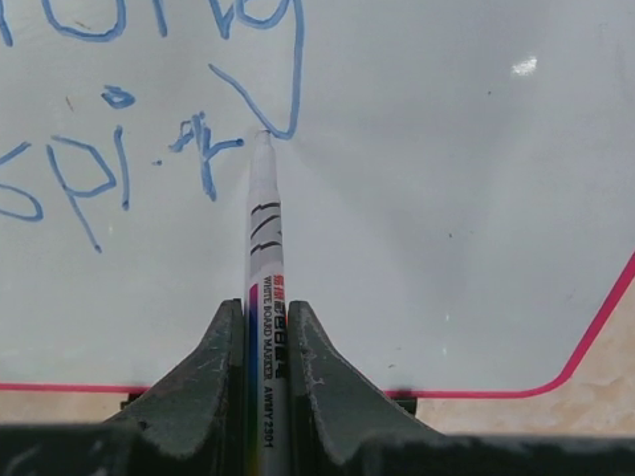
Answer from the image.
[request] Find the distance between the white marker at pixel column 263, row 230 and the spot at pixel column 131, row 174. A rough figure will do.
[reply] approx. 8 centimeters
[request] Along the camera's depth axis, how much farther is the spot at pixel column 184, row 130 than the white marker at pixel column 263, row 230? A rough figure will do.
[reply] approx. 5 centimeters
[request] Tell which is farther away: the spot at pixel column 443, row 98 or the spot at pixel column 613, row 338.
[reply] the spot at pixel column 613, row 338
[request] What's the additional depth of the spot at pixel column 365, row 283 compared with the spot at pixel column 497, row 62? A rough figure will do.
[reply] approx. 8 centimeters
[request] Distance, the spot at pixel column 184, row 130 to the spot at pixel column 443, row 98? A rough figure will do.
[reply] approx. 9 centimeters
[request] Say the depth of the spot at pixel column 464, row 357. A rough figure will do.
[reply] approx. 30 centimeters
[request] what depth is the spot at pixel column 131, row 174 at
A rough figure will do.
[reply] approx. 21 centimeters
[request] Give me the direct distance from the spot at pixel column 497, row 62 to the spot at pixel column 613, row 338. A rough figure will do.
[reply] approx. 25 centimeters
